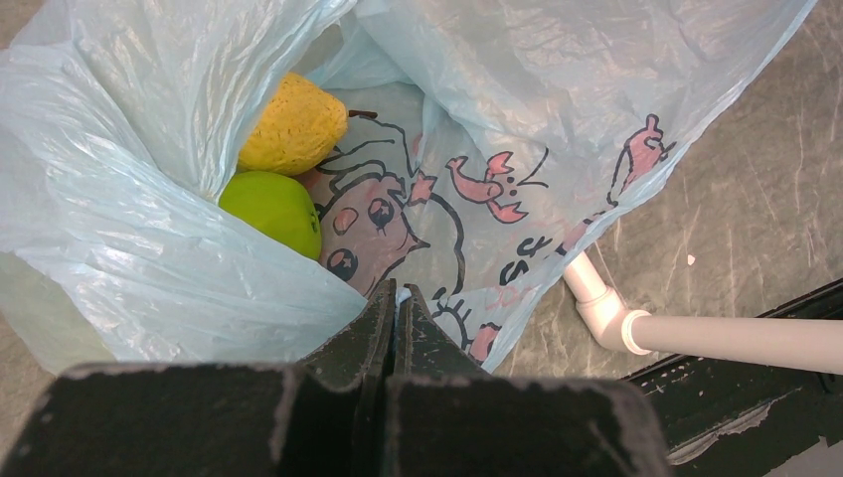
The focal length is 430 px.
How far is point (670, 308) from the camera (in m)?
0.385
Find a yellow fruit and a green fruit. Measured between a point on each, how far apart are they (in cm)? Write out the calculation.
Yellow fruit: pixel (302, 124), depth ≈ 26.8 cm
Green fruit: pixel (264, 198), depth ≈ 25.2 cm
Difference in the image plane ≈ 5.1 cm
Depth difference = 26.8 - 25.2 = 1.6 cm
Straight-line distance = √(difference in the image plane² + depth difference²) = √(5.1² + 1.6²) = 5.3 cm
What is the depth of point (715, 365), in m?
0.387
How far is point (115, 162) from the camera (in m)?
0.136
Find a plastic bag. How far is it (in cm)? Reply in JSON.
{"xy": [469, 186], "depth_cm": 32.0}
